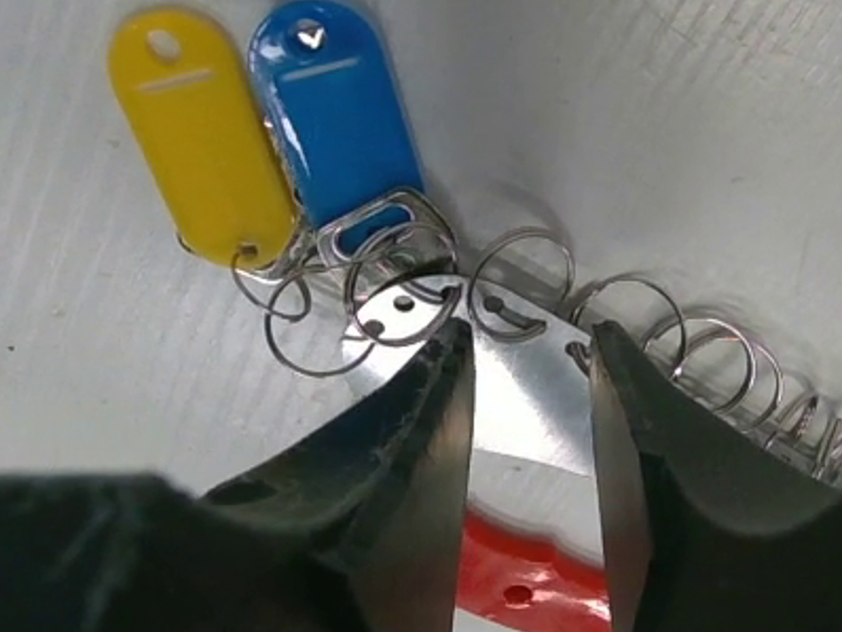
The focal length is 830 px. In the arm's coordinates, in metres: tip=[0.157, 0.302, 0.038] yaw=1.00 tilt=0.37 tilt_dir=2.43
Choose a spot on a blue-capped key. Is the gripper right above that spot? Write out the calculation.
Blue-capped key: pixel (318, 64)
Going straight down, the gripper lands at: (528, 280)
Gap right in the picture ~ -0.035 m
Gap up in the picture ~ 0.047 m
Picture right, in the arm's axes = (cos(yaw), sin(yaw)) = (cos(1.00), sin(1.00)) = (0.540, 0.841)
Picture up, in the arm's axes = (-sin(yaw), cos(yaw)) = (-0.841, 0.540)
Move = gap right * picture right + gap up * picture up = -0.035 * (0.540, 0.841) + 0.047 * (-0.841, 0.540) = (-0.058, -0.004) m
Goal = tip + move = (0.157, 0.302) + (-0.058, -0.004) = (0.099, 0.298) m
Distance to move = sqrt((-0.058)**2 + (-0.004)**2) = 0.058 m
Lined up (within 0.02 m)? 0.058 >= 0.02, so no
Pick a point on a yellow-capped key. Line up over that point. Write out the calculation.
Yellow-capped key: pixel (178, 75)
Going straight down, the gripper lands at: (528, 280)
Gap right in the picture ~ -0.060 m
Gap up in the picture ~ 0.045 m
Picture right, in the arm's axes = (cos(yaw), sin(yaw)) = (cos(1.00), sin(1.00)) = (0.540, 0.841)
Picture up, in the arm's axes = (-sin(yaw), cos(yaw)) = (-0.841, 0.540)
Move = gap right * picture right + gap up * picture up = -0.060 * (0.540, 0.841) + 0.045 * (-0.841, 0.540) = (-0.070, -0.026) m
Goal = tip + move = (0.157, 0.302) + (-0.070, -0.026) = (0.087, 0.276) m
Distance to move = sqrt((-0.070)**2 + (-0.026)**2) = 0.075 m
Lined up already (within 0.02 m)? 0.075 >= 0.02, so no
